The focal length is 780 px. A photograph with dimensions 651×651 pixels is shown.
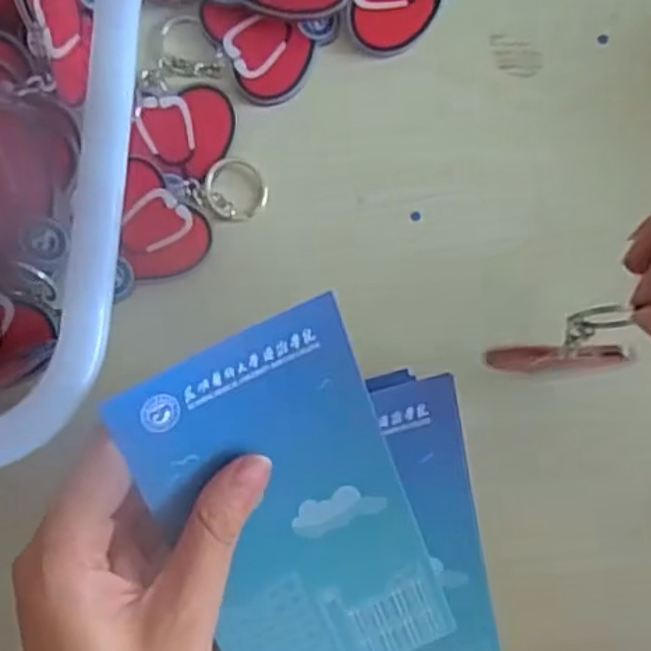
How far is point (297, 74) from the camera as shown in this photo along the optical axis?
33.6 cm

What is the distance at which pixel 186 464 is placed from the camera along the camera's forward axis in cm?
24.2

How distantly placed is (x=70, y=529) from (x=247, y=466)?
5.6cm

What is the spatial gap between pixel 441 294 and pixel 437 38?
0.11m

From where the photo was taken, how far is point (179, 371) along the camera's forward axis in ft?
0.77

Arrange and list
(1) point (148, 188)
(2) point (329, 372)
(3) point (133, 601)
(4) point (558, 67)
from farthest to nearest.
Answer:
(4) point (558, 67), (1) point (148, 188), (2) point (329, 372), (3) point (133, 601)

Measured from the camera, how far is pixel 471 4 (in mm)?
350

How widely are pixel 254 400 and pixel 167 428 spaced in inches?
1.13

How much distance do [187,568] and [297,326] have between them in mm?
81

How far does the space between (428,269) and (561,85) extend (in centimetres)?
9.9

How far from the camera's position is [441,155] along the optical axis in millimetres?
337

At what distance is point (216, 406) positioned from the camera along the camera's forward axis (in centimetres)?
24.2

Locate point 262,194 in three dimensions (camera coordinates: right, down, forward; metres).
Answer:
(-0.026, -0.053, 0.327)

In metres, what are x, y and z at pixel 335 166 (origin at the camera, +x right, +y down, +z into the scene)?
(0.004, -0.064, 0.332)

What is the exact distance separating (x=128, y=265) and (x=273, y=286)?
58mm

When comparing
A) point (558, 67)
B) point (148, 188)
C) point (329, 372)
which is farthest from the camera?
point (558, 67)

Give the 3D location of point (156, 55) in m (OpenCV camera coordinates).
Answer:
(-0.069, -0.109, 0.333)

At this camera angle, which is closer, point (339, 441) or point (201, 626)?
point (201, 626)

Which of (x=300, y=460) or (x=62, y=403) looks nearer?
(x=62, y=403)

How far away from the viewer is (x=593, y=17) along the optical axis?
0.36 meters

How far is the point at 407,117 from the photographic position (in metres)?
0.34

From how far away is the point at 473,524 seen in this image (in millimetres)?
280

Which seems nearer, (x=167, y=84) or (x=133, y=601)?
(x=133, y=601)
